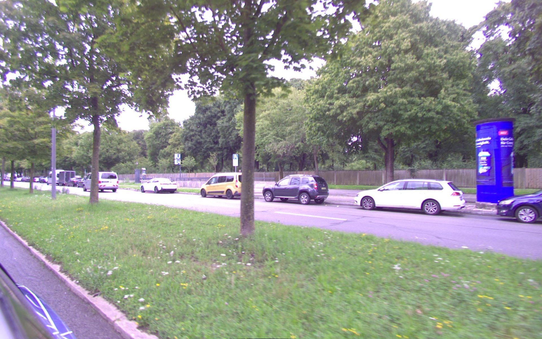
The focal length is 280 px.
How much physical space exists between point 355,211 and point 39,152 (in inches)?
741

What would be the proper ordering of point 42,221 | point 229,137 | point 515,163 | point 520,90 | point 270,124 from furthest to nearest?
point 229,137
point 270,124
point 520,90
point 515,163
point 42,221

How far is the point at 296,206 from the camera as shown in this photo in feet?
50.0

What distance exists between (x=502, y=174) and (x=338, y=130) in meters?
11.0

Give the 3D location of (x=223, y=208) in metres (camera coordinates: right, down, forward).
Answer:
(-2.06, 1.83, 13.35)

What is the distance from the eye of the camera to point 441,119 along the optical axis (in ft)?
53.5

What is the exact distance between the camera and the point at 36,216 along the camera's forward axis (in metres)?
8.25

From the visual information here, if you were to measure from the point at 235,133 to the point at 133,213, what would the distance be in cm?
3846

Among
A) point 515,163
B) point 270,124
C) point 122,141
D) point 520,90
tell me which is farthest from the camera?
point 122,141

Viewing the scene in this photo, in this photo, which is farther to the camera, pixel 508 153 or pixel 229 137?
pixel 229 137

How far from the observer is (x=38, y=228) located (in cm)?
645

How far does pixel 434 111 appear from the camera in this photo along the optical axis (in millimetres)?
16204

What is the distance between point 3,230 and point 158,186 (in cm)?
1925

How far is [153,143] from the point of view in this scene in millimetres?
72937

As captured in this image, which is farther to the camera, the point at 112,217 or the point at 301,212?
the point at 301,212

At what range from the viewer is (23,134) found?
19.0 meters

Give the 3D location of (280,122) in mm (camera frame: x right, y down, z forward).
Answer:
(1872, -6029, 37875)

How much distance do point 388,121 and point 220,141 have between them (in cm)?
3982

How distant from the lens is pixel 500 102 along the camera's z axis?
30946 mm

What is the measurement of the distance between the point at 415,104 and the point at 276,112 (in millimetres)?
19044

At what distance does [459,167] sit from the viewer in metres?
29.2

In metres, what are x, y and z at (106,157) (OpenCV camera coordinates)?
(-30.48, -2.05, 53.57)

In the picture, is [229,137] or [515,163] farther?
[229,137]
